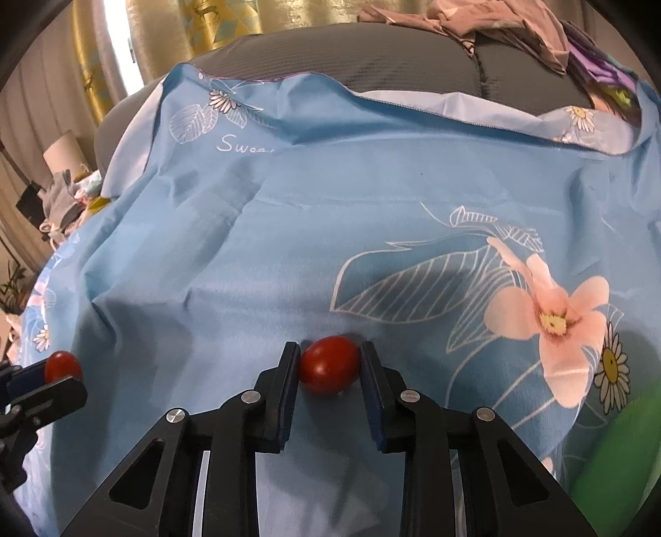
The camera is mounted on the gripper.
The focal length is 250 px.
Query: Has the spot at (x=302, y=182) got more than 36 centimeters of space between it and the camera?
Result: Nope.
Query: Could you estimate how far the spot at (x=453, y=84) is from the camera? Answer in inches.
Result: 9.6 inches.
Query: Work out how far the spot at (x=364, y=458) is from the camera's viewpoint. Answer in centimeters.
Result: 9.0 centimeters.
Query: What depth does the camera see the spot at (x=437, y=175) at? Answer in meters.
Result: 0.204 meters.
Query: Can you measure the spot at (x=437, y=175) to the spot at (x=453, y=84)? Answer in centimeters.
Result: 19.6 centimeters.
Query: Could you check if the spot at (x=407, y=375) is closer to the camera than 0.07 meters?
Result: Nope.
